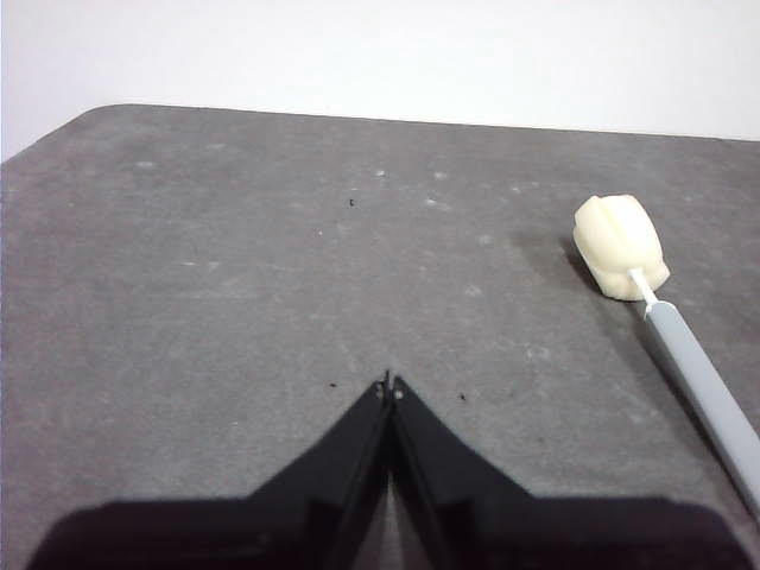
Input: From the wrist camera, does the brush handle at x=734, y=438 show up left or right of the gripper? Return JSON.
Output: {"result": "right"}
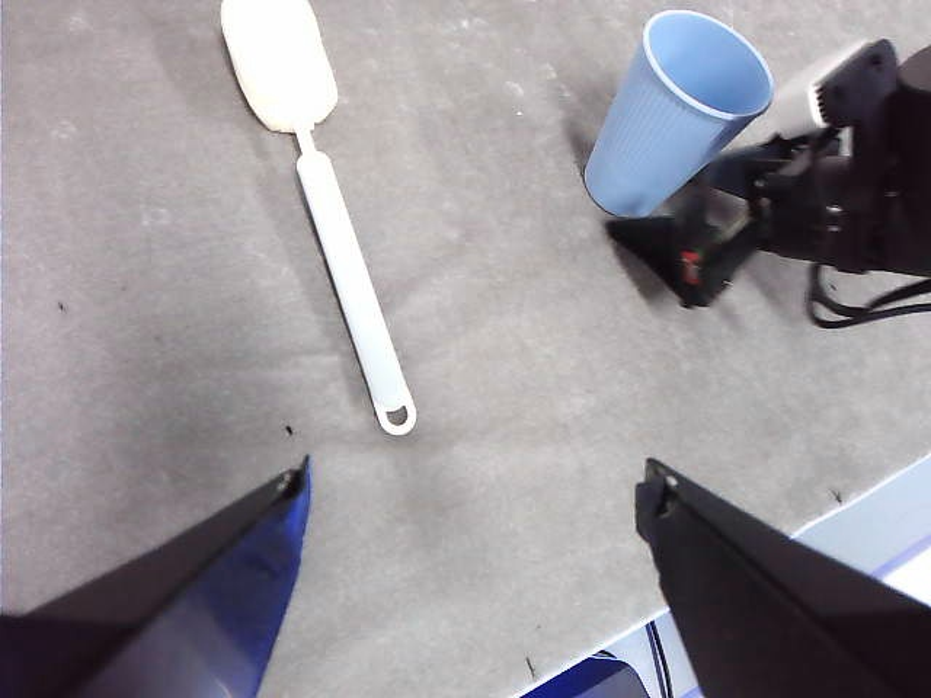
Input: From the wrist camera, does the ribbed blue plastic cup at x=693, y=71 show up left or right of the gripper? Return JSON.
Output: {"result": "right"}
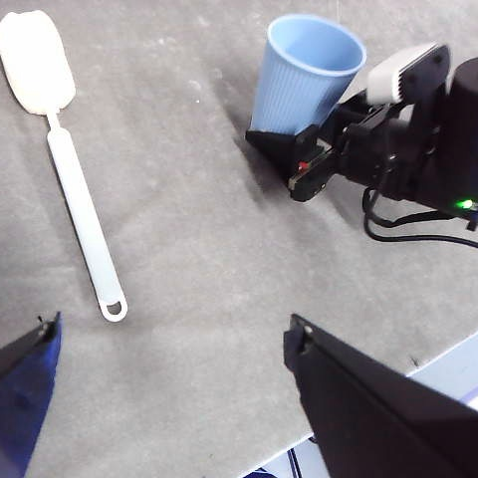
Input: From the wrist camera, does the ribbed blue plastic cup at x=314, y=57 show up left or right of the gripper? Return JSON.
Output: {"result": "right"}
